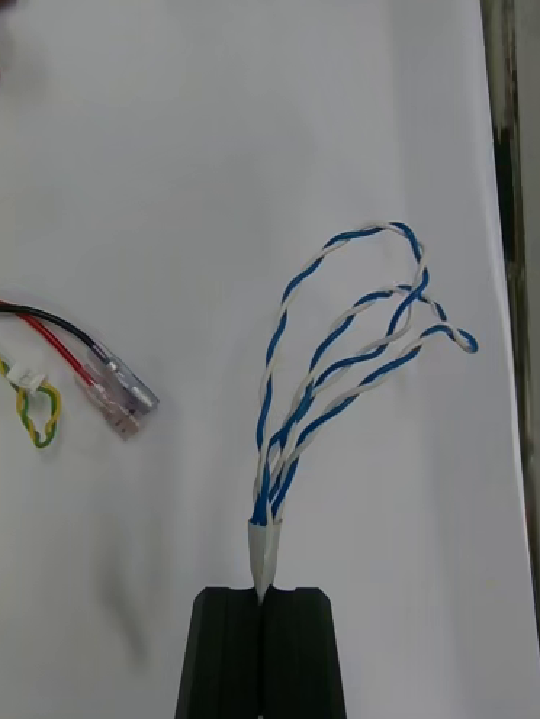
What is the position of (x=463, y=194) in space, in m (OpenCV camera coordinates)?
(0.051, -0.044, 0.149)

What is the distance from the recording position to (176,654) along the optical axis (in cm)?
16.6

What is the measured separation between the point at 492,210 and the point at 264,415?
8.2 cm

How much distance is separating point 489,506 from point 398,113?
0.11 m

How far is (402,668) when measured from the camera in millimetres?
172

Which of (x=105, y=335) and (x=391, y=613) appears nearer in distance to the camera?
(x=105, y=335)

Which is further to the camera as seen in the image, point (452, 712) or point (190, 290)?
point (452, 712)

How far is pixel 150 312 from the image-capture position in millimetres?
147

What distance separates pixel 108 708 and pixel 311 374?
0.11m

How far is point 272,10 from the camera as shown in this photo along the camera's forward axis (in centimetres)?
13.6

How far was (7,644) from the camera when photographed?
16.0 centimetres

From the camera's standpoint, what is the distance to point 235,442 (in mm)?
156

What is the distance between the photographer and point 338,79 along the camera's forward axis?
0.14m

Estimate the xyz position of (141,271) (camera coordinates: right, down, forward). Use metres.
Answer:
(-0.033, -0.023, 0.145)

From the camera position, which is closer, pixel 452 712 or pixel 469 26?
pixel 469 26

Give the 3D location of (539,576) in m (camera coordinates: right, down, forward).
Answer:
(0.077, 0.062, 0.167)

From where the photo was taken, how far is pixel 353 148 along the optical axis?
14.4 centimetres

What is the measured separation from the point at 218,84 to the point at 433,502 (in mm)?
126

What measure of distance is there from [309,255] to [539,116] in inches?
2.57

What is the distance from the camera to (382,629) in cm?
17.0

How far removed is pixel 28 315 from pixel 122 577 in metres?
0.08
